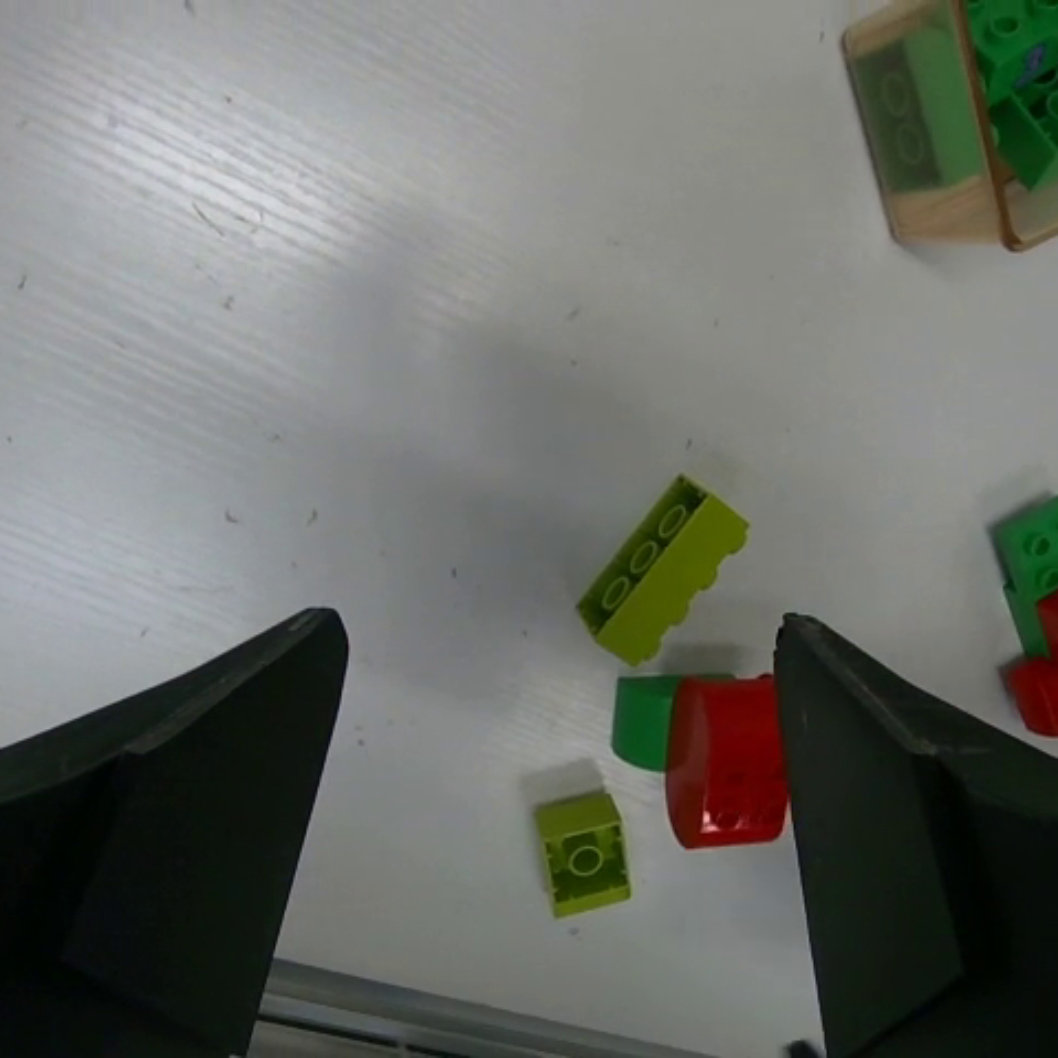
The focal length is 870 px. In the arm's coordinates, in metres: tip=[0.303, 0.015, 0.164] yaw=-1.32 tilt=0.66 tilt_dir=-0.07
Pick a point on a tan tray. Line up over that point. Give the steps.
Tan tray: pixel (909, 122)
Spot straight below the gripper: (455, 471)
Offset right in the picture ≈ 0.140 m
Offset up in the picture ≈ 0.112 m
Picture right, in the arm's axes = (cos(yaw), sin(yaw)) = (cos(-1.32), sin(-1.32)) = (0.248, -0.969)
Picture up, in the arm's axes = (-sin(yaw), cos(yaw)) = (0.969, 0.248)
Move = offset right * picture right + offset up * picture up = 0.140 * (0.248, -0.969) + 0.112 * (0.969, 0.248) = (0.143, -0.108) m
Goal = tip + move = (0.303, 0.015) + (0.143, -0.108) = (0.446, -0.093) m
Distance to move = sqrt(0.143^2 + (-0.108)^2) = 0.179 m
Lined up to begin with (within 0.02 m)? 0.179 >= 0.02, so no
